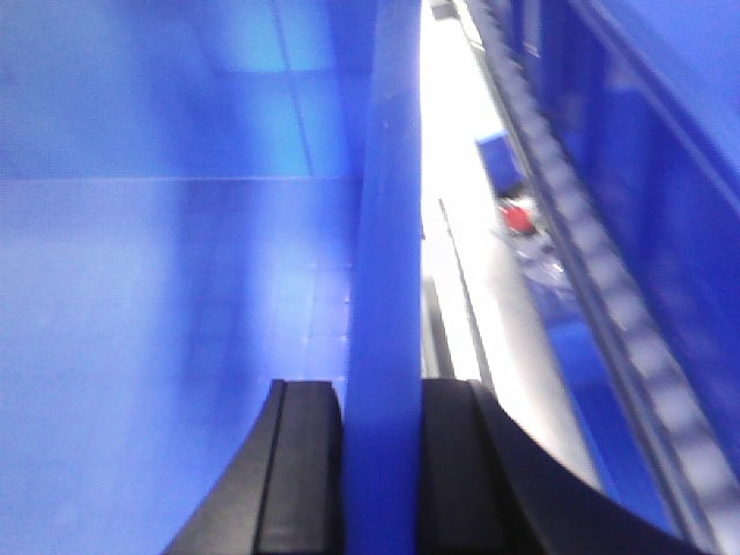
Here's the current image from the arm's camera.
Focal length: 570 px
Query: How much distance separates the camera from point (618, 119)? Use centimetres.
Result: 37.7 cm
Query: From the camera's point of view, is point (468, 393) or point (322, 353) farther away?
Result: Point (322, 353)
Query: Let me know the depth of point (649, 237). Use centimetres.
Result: 36.9 cm
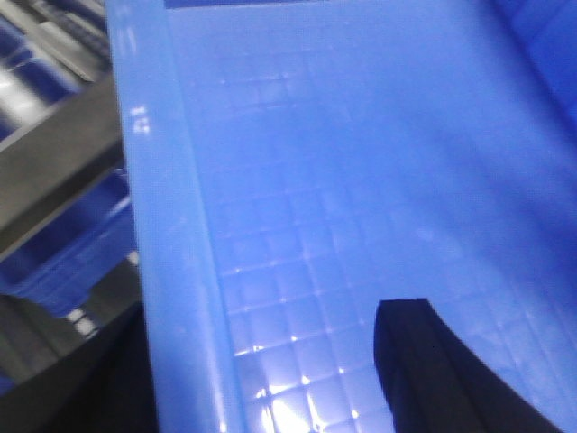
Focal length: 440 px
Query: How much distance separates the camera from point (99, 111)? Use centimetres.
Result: 31.4 cm
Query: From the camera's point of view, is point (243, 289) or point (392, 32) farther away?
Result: Point (392, 32)
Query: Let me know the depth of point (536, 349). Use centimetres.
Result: 26.5 cm
